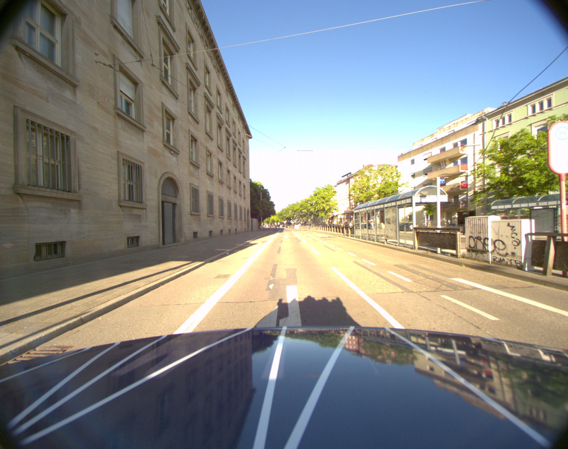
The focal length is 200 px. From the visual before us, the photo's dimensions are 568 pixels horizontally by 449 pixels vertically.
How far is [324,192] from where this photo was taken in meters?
64.7

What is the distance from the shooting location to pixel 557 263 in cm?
457

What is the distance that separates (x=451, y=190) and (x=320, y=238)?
84.0ft

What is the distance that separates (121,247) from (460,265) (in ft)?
43.7

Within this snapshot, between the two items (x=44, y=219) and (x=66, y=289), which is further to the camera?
(x=44, y=219)

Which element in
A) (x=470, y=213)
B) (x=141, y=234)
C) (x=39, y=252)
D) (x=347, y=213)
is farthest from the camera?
(x=347, y=213)

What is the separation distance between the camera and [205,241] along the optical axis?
1782 cm

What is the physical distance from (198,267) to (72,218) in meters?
4.52

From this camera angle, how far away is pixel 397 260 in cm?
822

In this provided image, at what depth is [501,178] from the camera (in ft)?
67.6

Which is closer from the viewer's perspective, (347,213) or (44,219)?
(44,219)

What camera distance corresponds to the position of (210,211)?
1939 centimetres

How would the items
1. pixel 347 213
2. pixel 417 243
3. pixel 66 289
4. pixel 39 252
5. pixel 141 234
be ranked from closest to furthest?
pixel 66 289, pixel 39 252, pixel 417 243, pixel 141 234, pixel 347 213

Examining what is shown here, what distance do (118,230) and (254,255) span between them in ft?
20.5

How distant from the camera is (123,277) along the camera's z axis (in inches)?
245

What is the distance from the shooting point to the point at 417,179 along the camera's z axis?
38636mm

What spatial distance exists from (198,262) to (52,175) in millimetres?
5345

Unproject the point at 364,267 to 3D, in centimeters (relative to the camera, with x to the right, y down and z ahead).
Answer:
(290, 149, 725)

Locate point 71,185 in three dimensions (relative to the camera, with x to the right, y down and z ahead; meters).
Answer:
(-7.41, -1.42, 6.91)

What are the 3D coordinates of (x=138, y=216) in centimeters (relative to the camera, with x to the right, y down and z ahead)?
(-737, -51, 1001)

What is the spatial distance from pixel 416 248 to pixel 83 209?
49.8ft

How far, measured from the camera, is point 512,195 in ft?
69.7

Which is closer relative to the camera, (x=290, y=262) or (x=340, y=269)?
(x=340, y=269)
